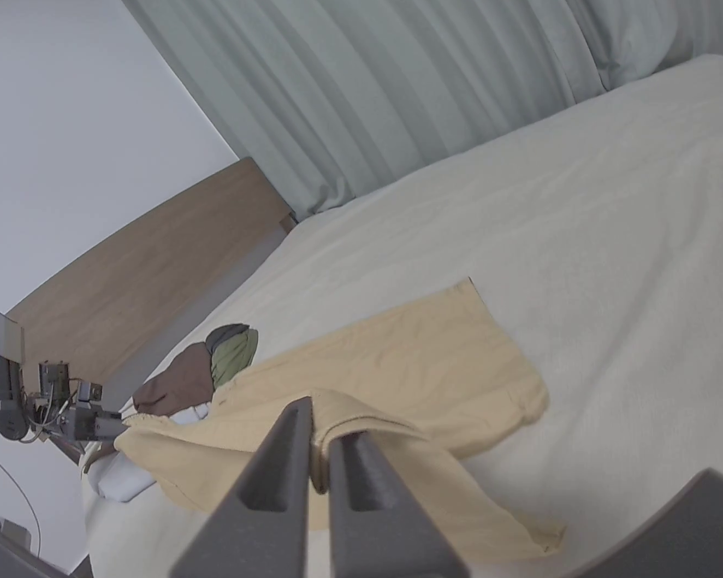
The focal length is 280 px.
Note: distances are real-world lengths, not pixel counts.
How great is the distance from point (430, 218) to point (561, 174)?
30.5 centimetres

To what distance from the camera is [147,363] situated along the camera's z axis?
839 millimetres

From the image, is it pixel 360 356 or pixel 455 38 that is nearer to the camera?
pixel 360 356

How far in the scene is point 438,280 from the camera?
457 millimetres

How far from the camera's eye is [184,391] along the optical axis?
1.664 ft

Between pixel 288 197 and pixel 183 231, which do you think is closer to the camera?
pixel 183 231

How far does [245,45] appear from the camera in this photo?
93.1 cm

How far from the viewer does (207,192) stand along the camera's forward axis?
3.741 ft

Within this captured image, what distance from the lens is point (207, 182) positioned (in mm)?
1145

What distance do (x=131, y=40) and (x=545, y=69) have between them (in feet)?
6.424

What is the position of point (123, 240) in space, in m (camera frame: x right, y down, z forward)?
(-0.900, -0.165, 0.835)

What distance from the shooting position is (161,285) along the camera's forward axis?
0.924 meters

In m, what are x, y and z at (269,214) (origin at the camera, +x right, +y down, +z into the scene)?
(-0.474, -0.385, 1.381)

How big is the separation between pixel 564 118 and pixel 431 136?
19.34 inches

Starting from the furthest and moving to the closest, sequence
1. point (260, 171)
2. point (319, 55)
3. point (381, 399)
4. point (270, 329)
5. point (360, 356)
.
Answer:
point (260, 171) > point (319, 55) > point (270, 329) > point (360, 356) > point (381, 399)

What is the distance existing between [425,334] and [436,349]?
0.032 metres

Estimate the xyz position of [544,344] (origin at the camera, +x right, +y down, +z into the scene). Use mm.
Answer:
(185, 58, 266)

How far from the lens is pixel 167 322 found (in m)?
0.919

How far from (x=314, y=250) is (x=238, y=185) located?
26.59 inches

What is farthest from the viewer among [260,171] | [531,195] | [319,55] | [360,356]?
[260,171]

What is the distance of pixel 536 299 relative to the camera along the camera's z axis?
1.040 ft

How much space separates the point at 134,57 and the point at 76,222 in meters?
0.985

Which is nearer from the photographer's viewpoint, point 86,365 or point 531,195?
point 531,195
